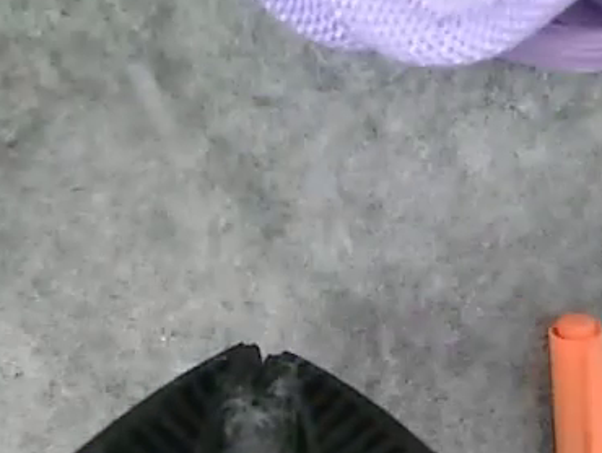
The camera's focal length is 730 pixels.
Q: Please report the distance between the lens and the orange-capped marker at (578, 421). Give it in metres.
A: 0.17 metres.
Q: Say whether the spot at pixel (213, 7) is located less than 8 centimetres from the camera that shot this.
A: No.
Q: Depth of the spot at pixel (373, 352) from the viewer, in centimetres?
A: 17 centimetres.
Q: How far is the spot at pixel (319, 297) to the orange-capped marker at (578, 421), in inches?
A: 3 inches.
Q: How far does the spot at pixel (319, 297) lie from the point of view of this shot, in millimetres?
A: 162 millimetres.
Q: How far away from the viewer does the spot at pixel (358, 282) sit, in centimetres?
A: 16 centimetres.
